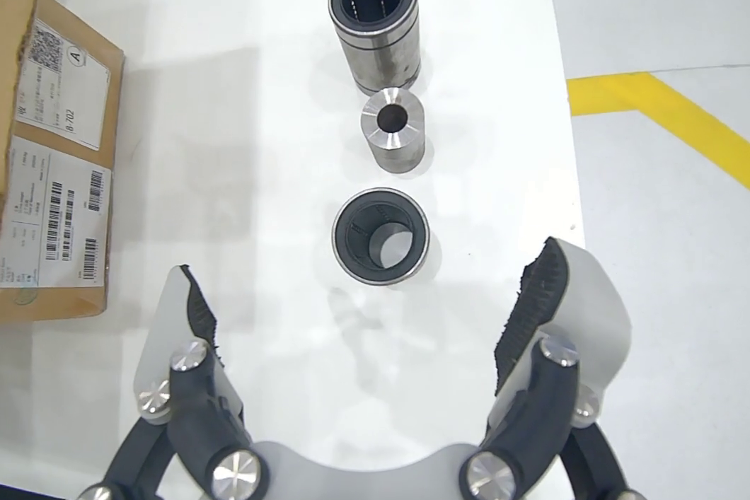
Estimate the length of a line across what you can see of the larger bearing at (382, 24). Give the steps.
Real span ≈ 4.7 cm
Endpoints: (334, 27), (417, 23)
Apparent span = √((417 - 334)² + (27 - 23)²) = 83 px
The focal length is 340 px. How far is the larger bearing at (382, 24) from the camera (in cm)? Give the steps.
Distance = focal length · real span / apparent span = 340 · 4.7 / 83 = 19.3 cm
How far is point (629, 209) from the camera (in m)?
0.739
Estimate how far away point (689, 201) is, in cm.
71.6
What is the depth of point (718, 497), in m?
0.629
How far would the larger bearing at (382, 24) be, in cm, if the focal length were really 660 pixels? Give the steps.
Distance = focal length · real span / apparent span = 660 · 4.7 / 83 = 37.4 cm
